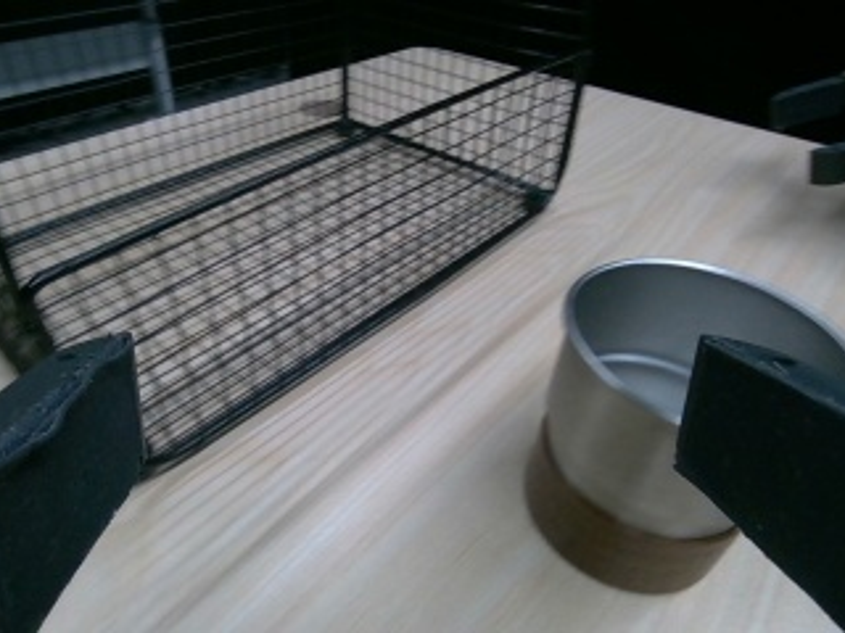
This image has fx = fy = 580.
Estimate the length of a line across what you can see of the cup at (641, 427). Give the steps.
Actual span ≈ 10.7 cm
Edges: (547, 534), (766, 287)
Span in the image = sqrt((766 - 547)^2 + (534 - 287)^2) = 330 px
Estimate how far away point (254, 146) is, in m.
0.468
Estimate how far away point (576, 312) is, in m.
0.187
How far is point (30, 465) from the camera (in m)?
0.061
